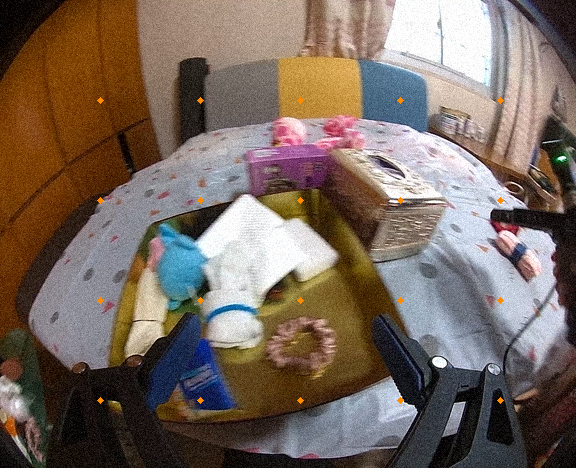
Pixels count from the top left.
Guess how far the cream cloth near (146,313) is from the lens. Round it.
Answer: 0.21 m.
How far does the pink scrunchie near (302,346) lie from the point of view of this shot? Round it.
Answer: 0.21 m.
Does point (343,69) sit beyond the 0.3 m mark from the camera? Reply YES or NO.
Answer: YES.
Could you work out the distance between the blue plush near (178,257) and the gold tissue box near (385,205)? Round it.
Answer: 0.23 m.
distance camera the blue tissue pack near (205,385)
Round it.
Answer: 0.16 m.
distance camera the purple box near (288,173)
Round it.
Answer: 0.32 m.
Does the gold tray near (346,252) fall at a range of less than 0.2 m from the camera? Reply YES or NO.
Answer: NO.
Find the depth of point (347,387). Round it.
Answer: 0.17 m.
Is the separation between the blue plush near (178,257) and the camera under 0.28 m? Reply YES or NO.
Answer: YES.
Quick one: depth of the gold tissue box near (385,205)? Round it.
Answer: 0.22 m.
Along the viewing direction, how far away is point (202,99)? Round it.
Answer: 0.91 m.
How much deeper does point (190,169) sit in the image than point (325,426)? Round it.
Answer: 0.39 m.
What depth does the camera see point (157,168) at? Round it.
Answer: 0.62 m.
